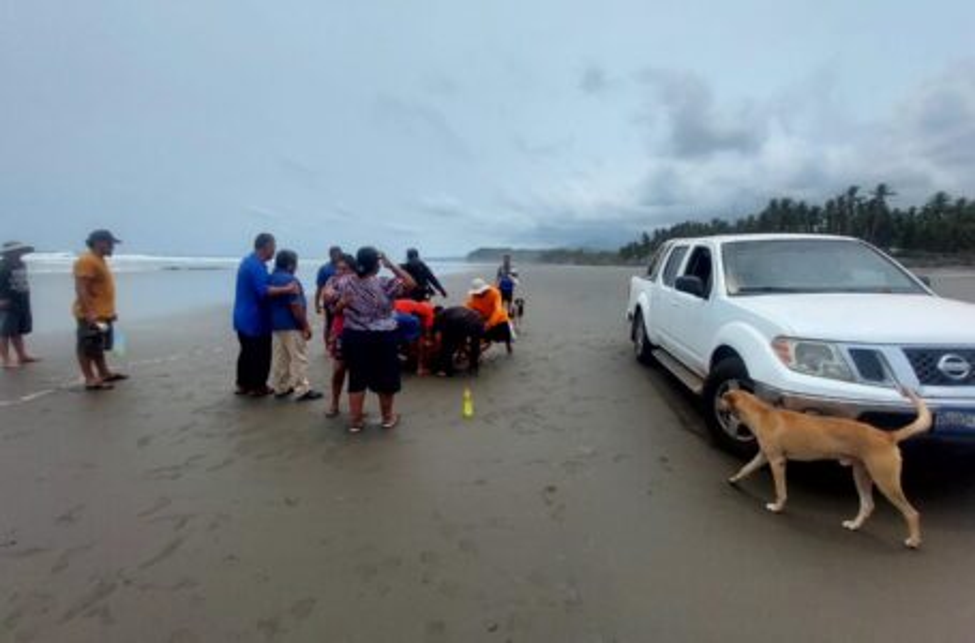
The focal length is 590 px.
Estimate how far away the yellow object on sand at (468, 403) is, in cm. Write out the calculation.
Opposite edges: (468, 388), (468, 418)
Physical size ≈ 34.4 cm
Size in the image = 418 − 388 = 30 px
Depth = focal length × physical size / size in the image = 590 × 34.4 / 30 = 676.5 cm
